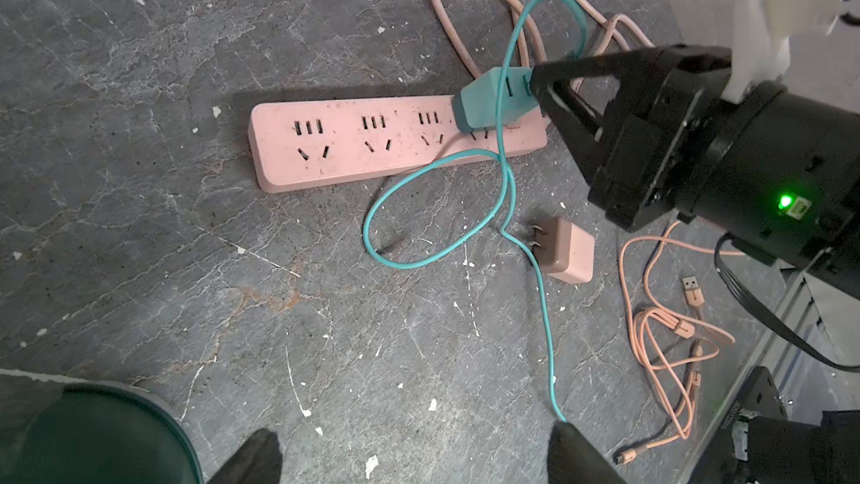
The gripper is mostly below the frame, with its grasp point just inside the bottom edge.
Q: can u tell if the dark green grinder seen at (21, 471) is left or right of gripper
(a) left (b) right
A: (a) left
